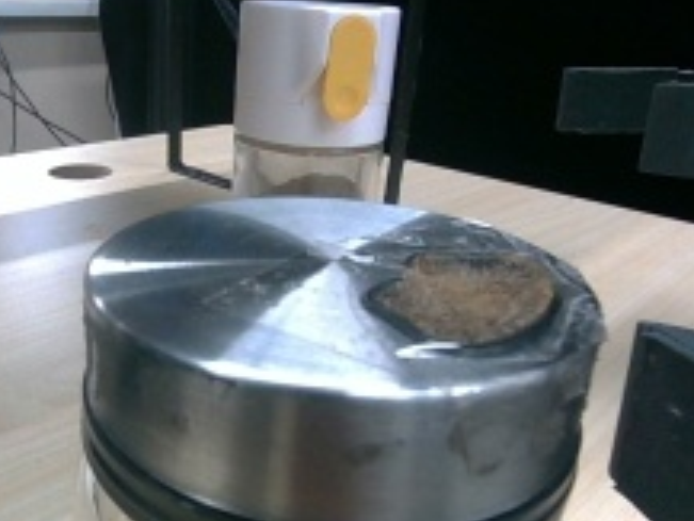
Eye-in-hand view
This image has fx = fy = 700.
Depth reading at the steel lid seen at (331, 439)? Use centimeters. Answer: 7.5 cm
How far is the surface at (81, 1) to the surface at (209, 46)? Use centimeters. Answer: 46.2 cm
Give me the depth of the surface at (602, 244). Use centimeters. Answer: 50.1 cm
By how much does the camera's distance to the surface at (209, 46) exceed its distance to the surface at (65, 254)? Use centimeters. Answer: 118.3 cm
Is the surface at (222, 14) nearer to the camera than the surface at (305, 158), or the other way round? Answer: The surface at (305, 158)
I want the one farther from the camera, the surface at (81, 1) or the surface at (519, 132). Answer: The surface at (81, 1)
